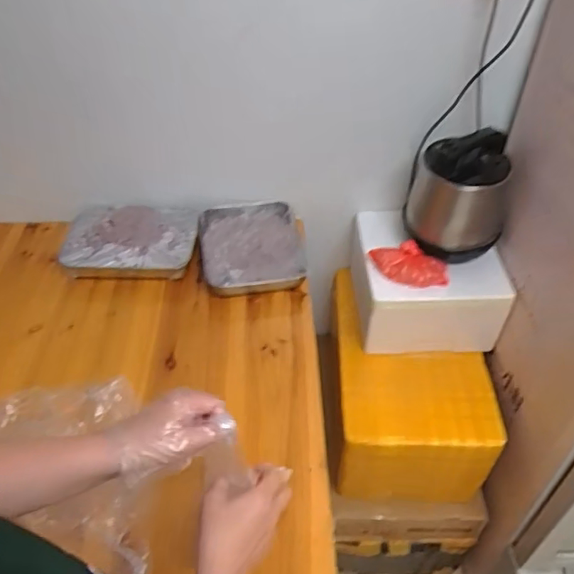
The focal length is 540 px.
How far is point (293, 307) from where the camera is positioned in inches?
41.17

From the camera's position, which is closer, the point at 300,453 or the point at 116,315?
the point at 300,453

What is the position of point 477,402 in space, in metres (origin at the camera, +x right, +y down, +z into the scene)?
(0.376, 0.229, 1.060)

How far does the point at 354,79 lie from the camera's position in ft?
3.58

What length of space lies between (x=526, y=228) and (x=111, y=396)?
0.81 meters

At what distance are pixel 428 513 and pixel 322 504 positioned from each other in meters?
0.52

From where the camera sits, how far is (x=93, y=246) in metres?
1.02

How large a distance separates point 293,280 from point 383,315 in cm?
19.3

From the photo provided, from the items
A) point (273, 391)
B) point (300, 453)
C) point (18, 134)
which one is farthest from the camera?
point (18, 134)

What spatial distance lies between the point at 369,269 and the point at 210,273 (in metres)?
0.31

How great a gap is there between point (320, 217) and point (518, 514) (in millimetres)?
769

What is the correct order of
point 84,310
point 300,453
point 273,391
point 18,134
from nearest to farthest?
point 300,453
point 273,391
point 84,310
point 18,134

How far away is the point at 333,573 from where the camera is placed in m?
0.67

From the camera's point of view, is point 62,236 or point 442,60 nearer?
point 442,60

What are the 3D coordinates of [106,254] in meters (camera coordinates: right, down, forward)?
(-0.341, -0.061, 1.013)

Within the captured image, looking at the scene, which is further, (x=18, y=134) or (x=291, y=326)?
(x=18, y=134)

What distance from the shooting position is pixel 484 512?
1130mm

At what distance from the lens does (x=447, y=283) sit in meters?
1.04

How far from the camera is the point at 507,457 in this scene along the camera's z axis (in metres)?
1.10

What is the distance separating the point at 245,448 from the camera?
862mm

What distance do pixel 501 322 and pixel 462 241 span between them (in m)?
0.20

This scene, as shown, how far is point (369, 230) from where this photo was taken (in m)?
1.24

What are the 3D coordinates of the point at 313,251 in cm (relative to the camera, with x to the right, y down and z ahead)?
(6.6, -8.7, 132.6)
